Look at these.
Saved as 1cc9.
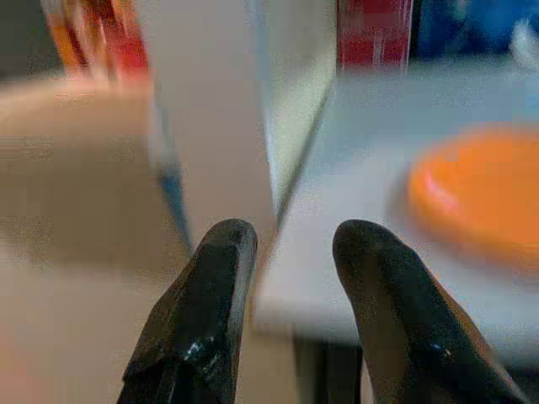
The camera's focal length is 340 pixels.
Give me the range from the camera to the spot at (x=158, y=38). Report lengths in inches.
10.5 inches.

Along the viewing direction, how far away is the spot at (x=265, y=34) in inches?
10.7 inches.

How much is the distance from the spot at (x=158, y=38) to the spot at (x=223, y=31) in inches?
2.2 inches.

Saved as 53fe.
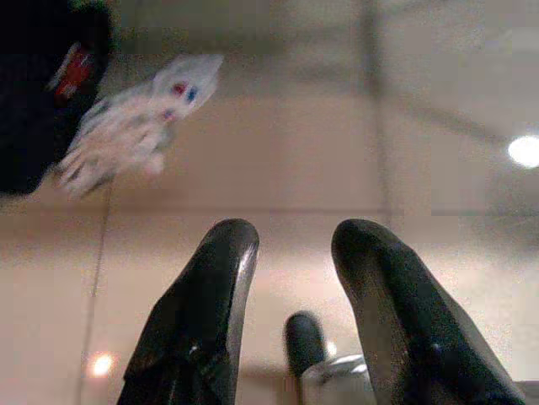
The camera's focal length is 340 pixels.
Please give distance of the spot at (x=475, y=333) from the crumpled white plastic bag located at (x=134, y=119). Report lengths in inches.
26.2 inches.

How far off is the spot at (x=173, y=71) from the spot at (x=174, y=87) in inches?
1.6 inches.

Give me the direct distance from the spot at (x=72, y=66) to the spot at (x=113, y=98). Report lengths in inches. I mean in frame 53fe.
3.2 inches.

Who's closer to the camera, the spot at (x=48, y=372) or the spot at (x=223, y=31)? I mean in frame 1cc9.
The spot at (x=223, y=31).

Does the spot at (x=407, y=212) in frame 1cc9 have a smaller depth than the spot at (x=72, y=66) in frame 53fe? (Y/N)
Y.

